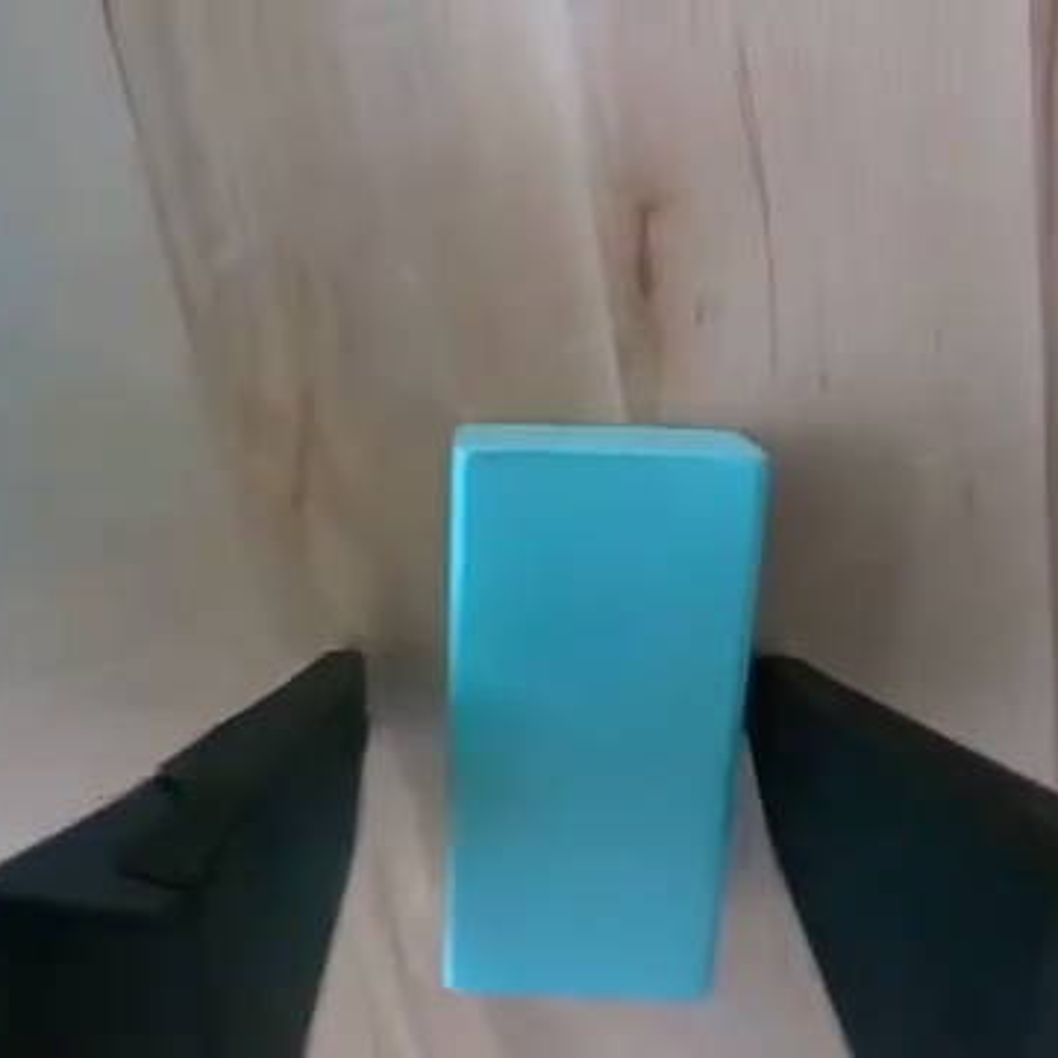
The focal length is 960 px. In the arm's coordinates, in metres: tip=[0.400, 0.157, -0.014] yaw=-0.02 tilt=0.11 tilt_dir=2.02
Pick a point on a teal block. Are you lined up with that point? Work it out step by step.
Teal block: pixel (606, 512)
Where the gripper would land: (573, 703)
Gap right in the image ≈ 0.001 m
Gap up in the image ≈ 0.026 m
Image right, in the arm's axes = (cos(yaw), sin(yaw)) = (cos(-0.02), sin(-0.02)) = (1.000, -0.020)
Image up, in the arm's axes = (-sin(yaw), cos(yaw)) = (0.020, 1.000)
Move = gap right × image right + gap up × image up = 0.001 × (1.000, -0.020) + 0.026 × (0.020, 1.000) = (0.002, 0.026) m
Goal = tip + move = (0.400, 0.157) + (0.002, 0.026) = (0.402, 0.183) m
Length of the move = √(0.002² + 0.026²) = 0.026 m
Lined up (within 0.02 m)? 0.026 ≥ 0.02, so no
